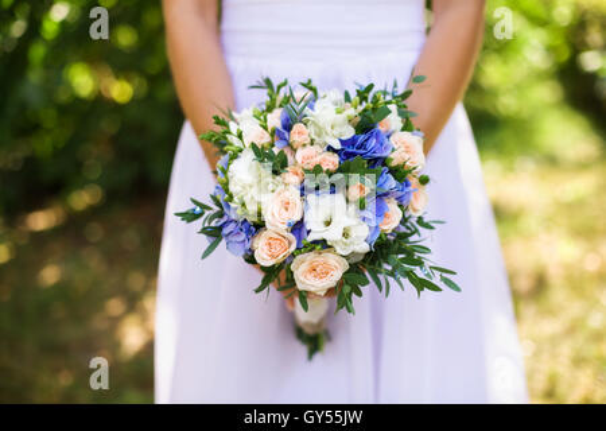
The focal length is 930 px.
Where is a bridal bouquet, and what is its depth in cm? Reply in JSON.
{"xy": [322, 198], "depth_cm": 103.3}
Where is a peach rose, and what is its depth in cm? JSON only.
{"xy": [318, 271], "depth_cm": 103.9}
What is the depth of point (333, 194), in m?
1.037
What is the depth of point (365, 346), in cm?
132.7
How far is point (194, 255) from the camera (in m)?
1.402
